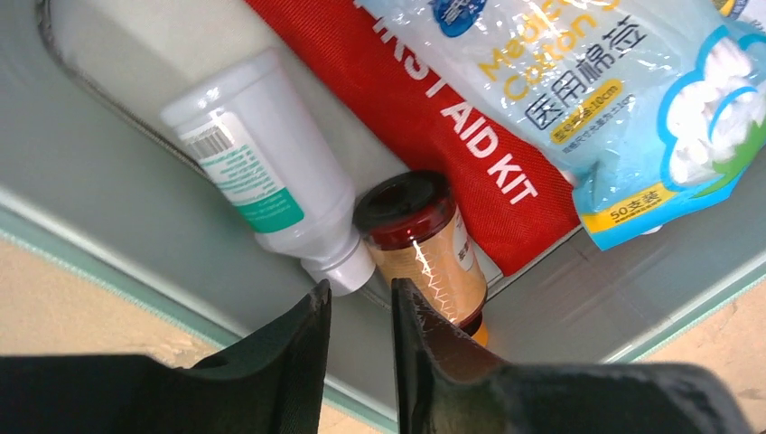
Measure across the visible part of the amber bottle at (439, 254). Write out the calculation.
Physical size ~ 4.2 cm
Opposite edges: (384, 277), (472, 241)
Apparent size = sqrt((472 - 384)**2 + (277 - 241)**2) = 95 px
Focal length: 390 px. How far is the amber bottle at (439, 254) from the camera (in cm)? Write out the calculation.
Depth = focal length * physical size / apparent size = 390 * 4.2 / 95 = 17.2 cm
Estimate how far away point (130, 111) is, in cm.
15.3
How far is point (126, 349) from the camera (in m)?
0.227
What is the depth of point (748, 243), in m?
0.150
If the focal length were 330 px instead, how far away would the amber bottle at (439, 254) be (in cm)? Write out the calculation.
Depth = focal length * physical size / apparent size = 330 * 4.2 / 95 = 14.6 cm
